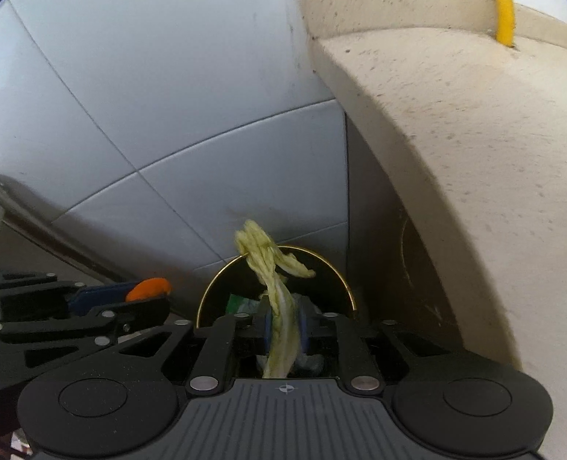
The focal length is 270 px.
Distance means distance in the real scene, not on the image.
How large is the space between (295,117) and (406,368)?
0.814ft

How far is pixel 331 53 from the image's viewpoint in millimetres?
157

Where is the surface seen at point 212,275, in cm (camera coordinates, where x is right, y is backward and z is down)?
(-13.7, -50.7, 8.7)

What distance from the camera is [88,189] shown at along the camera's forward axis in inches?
10.12

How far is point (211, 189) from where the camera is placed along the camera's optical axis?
0.318 metres

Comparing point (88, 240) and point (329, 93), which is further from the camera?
point (88, 240)

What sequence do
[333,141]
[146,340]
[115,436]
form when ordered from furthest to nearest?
[333,141], [146,340], [115,436]

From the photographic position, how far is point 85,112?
184 millimetres

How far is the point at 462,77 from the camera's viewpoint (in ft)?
0.405

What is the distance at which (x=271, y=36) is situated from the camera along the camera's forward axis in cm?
18.0

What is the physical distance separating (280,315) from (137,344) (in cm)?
7.4

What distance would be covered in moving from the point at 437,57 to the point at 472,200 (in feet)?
0.407

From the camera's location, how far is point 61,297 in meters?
0.123

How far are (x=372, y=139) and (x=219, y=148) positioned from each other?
0.173 metres

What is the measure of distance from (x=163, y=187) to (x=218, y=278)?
0.559 ft

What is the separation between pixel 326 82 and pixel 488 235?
17.4cm

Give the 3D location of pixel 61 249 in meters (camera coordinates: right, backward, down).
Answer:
(-0.308, -0.285, 0.023)

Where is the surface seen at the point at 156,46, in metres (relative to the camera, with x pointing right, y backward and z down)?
(-0.099, -0.161, -0.145)

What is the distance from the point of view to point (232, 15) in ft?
0.516

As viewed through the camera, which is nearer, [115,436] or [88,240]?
[115,436]

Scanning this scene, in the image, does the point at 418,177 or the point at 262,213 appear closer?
the point at 418,177

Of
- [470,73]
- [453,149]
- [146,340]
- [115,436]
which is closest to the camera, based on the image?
[115,436]

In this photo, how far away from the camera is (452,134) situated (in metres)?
0.104
